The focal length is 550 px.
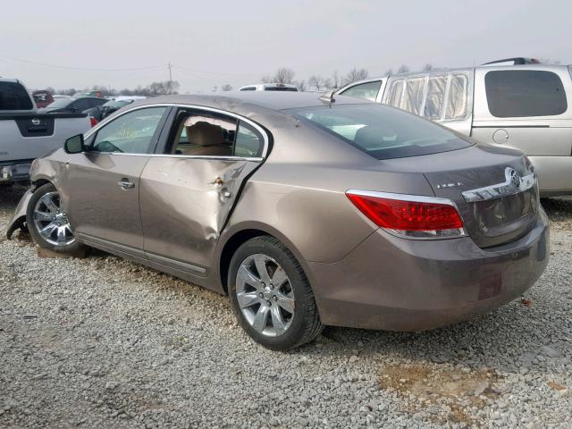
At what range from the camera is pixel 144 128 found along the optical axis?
4.26 meters

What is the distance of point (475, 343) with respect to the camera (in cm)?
339

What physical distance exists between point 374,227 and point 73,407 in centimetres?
176

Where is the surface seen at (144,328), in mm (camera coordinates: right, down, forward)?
(-946, 761, 3691)

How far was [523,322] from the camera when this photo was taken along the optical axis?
12.0 feet

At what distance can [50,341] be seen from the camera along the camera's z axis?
3480mm

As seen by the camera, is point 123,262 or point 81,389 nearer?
point 81,389

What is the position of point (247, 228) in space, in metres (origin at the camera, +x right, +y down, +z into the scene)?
(-0.23, 0.08, 3.26)

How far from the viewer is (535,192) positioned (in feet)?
10.8

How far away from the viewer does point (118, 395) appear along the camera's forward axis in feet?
9.48

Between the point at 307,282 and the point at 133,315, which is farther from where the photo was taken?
the point at 133,315

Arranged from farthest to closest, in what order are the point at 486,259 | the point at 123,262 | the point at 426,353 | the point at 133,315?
the point at 123,262 > the point at 133,315 > the point at 426,353 > the point at 486,259

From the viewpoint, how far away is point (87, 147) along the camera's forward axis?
4660 millimetres

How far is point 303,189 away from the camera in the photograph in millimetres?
3006

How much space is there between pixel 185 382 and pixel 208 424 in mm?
426

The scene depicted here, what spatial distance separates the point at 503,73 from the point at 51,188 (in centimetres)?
515

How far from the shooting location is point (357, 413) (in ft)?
8.98

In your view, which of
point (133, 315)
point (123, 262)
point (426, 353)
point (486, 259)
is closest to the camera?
point (486, 259)

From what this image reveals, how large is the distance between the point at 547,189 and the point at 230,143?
407cm

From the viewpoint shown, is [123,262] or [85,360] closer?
[85,360]

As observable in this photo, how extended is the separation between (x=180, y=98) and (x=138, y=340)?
1.76m

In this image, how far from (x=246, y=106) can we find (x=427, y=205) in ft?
4.86

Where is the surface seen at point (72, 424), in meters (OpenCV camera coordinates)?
(-1.02, 1.01, 2.64)
